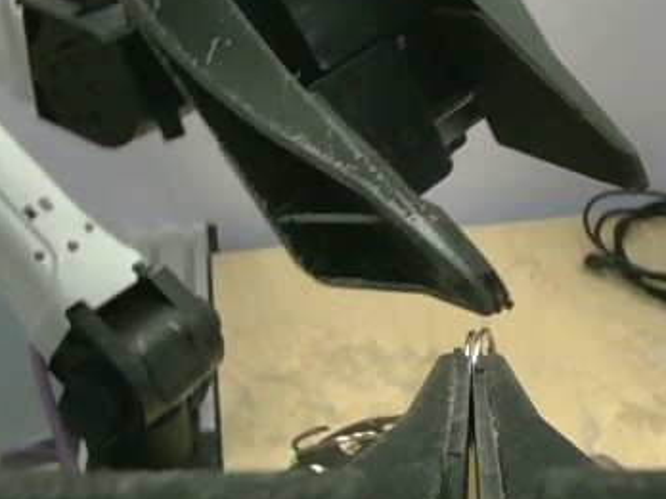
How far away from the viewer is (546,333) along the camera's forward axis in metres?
0.694

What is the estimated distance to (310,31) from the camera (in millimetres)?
239

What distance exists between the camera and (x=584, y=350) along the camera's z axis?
0.673 metres

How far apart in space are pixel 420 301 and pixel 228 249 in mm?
212

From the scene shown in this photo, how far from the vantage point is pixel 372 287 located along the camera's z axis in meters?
0.238

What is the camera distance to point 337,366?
0.680m

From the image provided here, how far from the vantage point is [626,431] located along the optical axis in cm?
59.9

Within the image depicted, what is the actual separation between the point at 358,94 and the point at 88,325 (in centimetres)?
28.3

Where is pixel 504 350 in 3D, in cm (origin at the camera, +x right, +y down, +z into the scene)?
(14.2, 8.4, 68.1)

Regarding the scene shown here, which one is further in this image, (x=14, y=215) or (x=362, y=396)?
(x=362, y=396)

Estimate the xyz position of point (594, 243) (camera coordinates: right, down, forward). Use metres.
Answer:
(0.260, -0.005, 0.800)

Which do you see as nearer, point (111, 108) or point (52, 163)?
point (111, 108)

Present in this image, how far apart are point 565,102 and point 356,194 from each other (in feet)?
0.193

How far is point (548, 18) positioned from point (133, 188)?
0.419m

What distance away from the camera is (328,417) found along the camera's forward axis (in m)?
0.635

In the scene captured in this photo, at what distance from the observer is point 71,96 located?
365 mm

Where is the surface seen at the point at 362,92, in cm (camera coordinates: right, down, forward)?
(0.9, -4.7, 25.0)

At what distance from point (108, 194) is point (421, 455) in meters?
0.751

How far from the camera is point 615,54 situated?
782 millimetres

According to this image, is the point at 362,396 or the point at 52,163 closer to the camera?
the point at 362,396

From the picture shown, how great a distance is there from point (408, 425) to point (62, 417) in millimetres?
450

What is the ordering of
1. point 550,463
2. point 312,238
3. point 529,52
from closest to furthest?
point 550,463, point 529,52, point 312,238

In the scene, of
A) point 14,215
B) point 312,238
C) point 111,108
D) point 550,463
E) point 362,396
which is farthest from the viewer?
point 362,396
